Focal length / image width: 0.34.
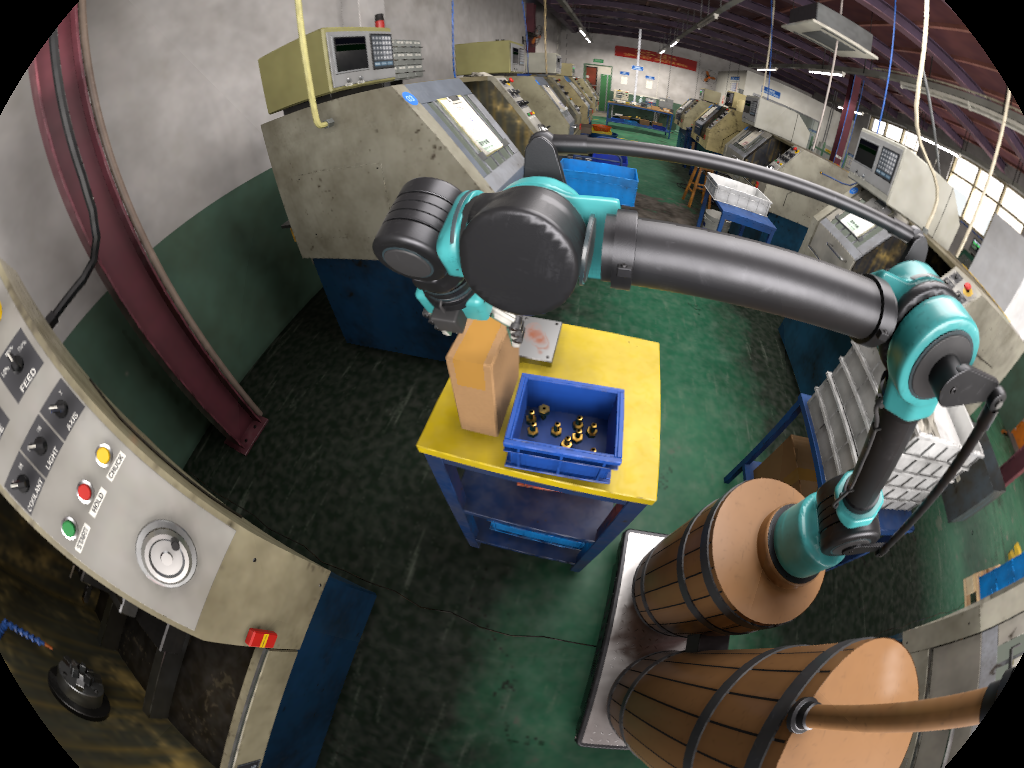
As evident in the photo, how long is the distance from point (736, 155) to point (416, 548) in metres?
4.37

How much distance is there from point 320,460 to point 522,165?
1725 mm

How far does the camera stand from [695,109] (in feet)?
14.90

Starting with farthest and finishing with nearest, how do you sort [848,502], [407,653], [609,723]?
[407,653] > [609,723] > [848,502]

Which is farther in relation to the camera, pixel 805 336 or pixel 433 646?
pixel 805 336

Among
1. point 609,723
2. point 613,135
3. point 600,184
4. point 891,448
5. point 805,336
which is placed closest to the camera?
point 891,448

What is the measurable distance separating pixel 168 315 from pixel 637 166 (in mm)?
6288

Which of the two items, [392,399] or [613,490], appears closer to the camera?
[613,490]

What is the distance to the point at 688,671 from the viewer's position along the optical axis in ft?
1.67

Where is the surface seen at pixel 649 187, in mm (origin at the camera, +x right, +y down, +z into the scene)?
(1915, -2736, 4064)

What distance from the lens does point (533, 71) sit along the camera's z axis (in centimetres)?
343.4

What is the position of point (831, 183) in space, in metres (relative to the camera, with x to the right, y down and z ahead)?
(2.702, -1.696, 1.697)

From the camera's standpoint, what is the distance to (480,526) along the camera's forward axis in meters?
1.21

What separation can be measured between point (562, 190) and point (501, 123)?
205.5cm

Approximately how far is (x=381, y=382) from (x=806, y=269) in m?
1.91

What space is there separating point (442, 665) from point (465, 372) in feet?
3.81

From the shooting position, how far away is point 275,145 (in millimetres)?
1011

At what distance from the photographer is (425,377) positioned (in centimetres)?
186.4

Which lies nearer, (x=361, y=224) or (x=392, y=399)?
(x=361, y=224)

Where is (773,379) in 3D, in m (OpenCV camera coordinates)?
(1.704, -0.029, 1.829)

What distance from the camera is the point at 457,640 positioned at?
41.03 inches

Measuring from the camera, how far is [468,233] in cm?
22.6

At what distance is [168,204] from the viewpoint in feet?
3.31
